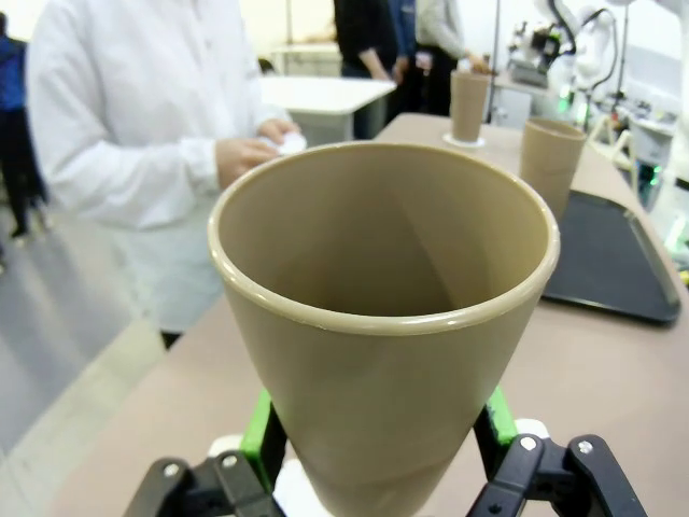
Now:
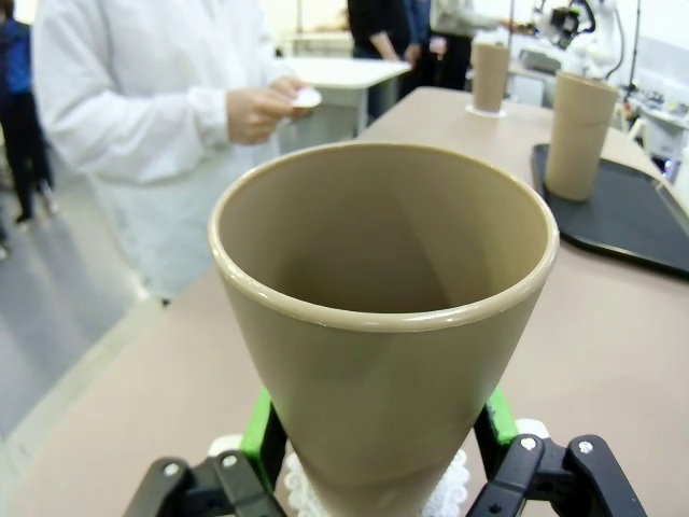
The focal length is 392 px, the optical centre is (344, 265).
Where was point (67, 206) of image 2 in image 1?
[62, 221]
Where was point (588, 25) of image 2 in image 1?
[569, 46]
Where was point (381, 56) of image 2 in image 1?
[369, 73]
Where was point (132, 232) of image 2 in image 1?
[131, 270]
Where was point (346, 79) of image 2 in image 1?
[332, 104]
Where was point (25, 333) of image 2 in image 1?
[24, 349]
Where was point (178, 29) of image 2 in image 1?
[166, 80]
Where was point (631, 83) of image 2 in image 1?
[619, 91]
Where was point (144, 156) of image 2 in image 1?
[140, 205]
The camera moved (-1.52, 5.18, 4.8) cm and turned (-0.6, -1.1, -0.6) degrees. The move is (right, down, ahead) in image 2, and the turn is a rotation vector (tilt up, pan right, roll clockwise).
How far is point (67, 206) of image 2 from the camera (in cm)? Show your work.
In image 1: (62, 221)
Lens distortion: too large to triangulate
Depth ≈ 226.5 cm
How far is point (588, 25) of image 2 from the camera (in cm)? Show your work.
In image 1: (569, 46)
Lens distortion: too large to triangulate
Depth ≈ 72.7 cm
